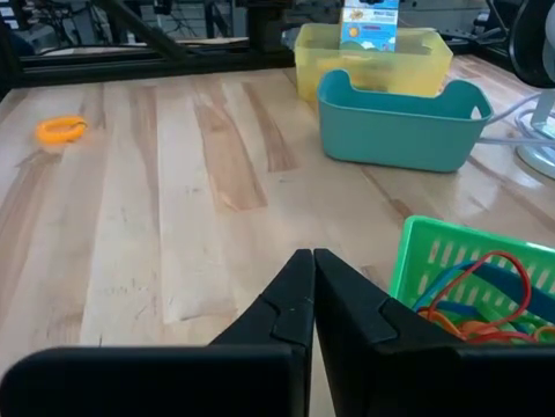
A string stretched from point (2, 165) to the small packet seen at (369, 27) would measure 45.3 centimeters.
A string stretched from point (359, 342) to point (537, 182) would measure 36.2 centimeters.
A string stretched from point (176, 204) to point (273, 352) would measure 29.1 centimeters.
